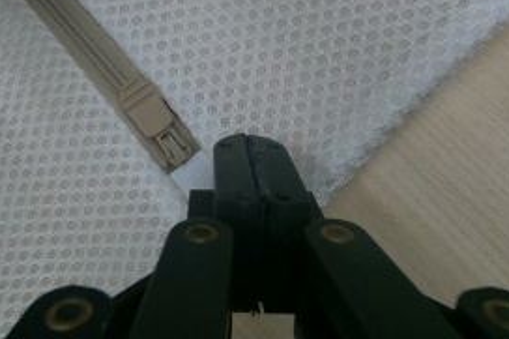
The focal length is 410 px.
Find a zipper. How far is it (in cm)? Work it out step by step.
Location: (152, 120)
Edges: (66, 48), (96, 23)
Span in pixels = sqrt((96 - 66)^2 + (48 - 23)^2) = 39 px
Physical span ≈ 1.2 cm
Distance from the camera = focal length * physical span / span in pixels = 410 * 1.2 / 39 = 12.6 cm
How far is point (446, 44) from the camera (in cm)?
10.9
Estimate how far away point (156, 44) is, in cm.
12.2
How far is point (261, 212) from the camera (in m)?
0.071
